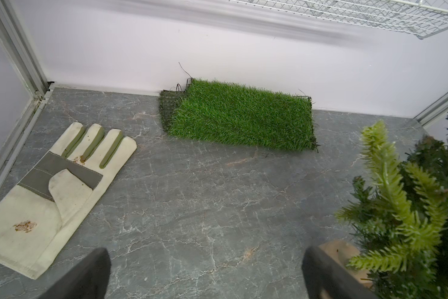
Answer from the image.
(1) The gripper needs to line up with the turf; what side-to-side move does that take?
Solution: right 0.098m
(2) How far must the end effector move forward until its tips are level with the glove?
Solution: 0.204m
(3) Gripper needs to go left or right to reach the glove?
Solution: left
